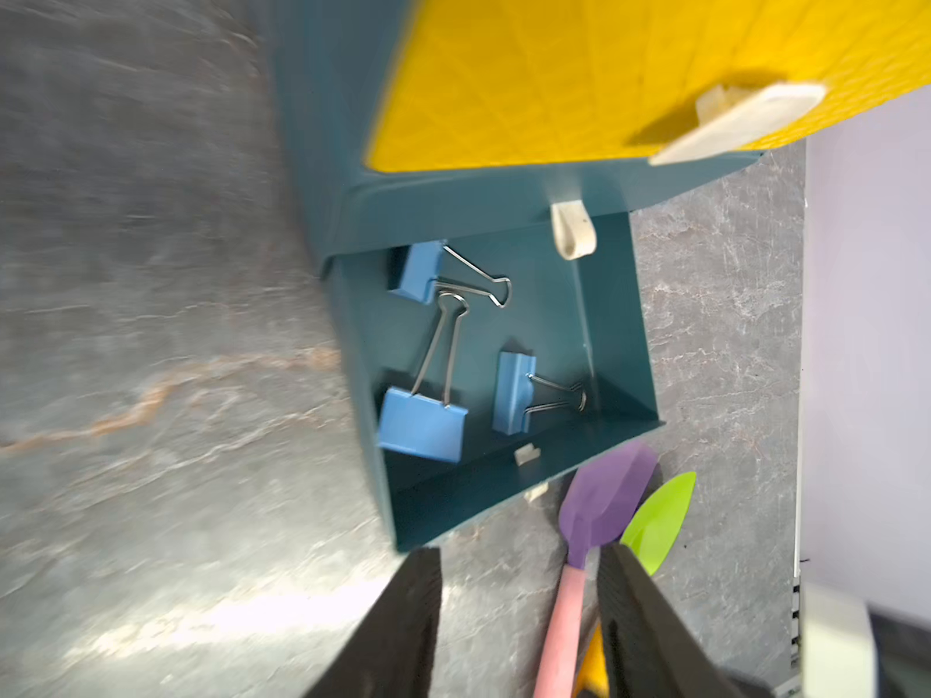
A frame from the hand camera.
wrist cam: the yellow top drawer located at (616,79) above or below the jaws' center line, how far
Shift 3.8 inches up to line up.
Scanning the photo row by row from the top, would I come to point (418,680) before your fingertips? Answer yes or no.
No.
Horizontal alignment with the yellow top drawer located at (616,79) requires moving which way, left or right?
Hmm, right.
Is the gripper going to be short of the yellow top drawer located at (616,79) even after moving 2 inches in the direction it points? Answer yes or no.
no
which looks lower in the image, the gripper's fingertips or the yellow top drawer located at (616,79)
The gripper's fingertips are lower in the image.
